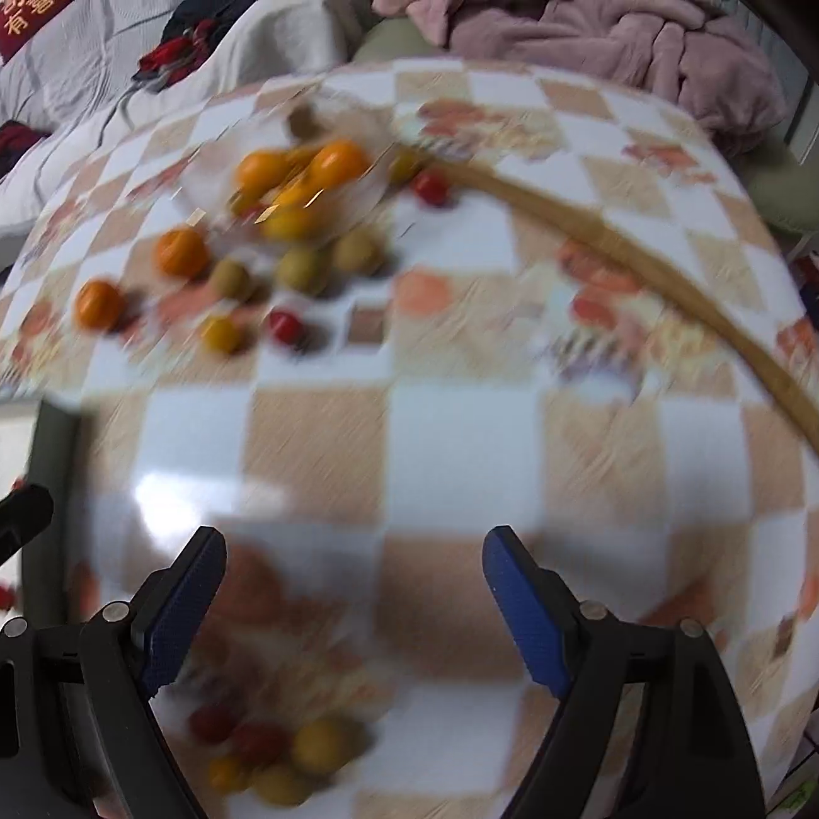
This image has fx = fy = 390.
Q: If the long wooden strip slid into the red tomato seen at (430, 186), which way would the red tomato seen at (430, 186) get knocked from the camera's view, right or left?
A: left
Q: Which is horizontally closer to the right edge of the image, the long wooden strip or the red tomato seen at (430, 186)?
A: the long wooden strip
